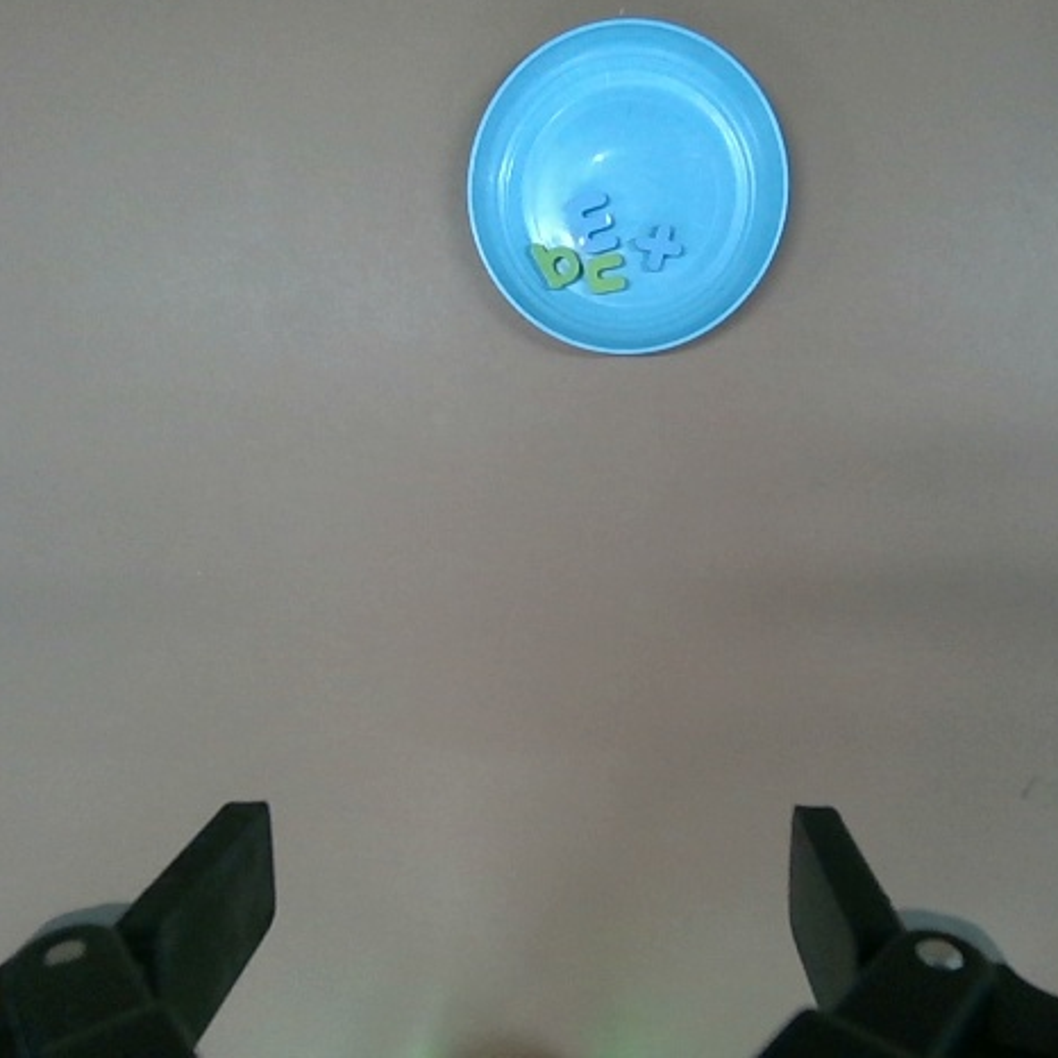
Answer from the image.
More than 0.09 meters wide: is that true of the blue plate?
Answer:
yes
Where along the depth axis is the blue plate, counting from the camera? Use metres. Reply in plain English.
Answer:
About 0.562 meters from the camera.
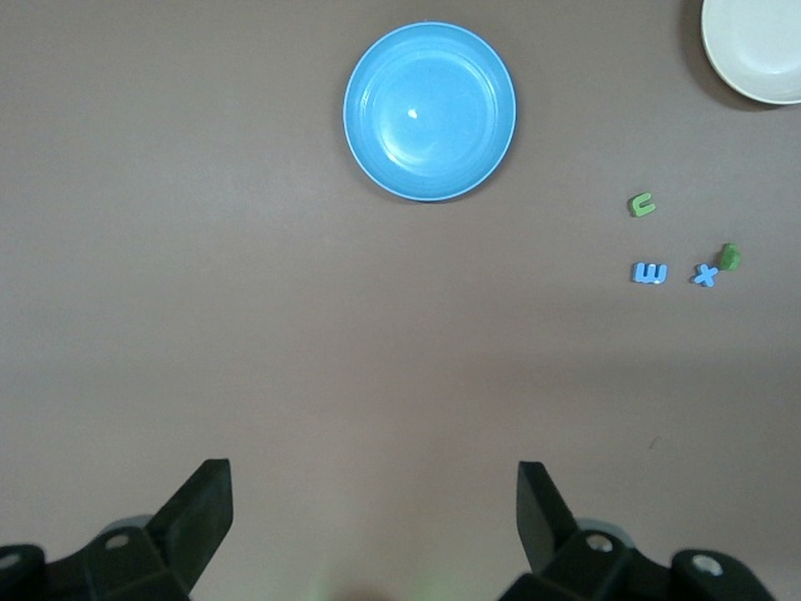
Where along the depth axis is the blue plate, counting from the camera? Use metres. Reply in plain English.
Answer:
About 0.578 meters from the camera.
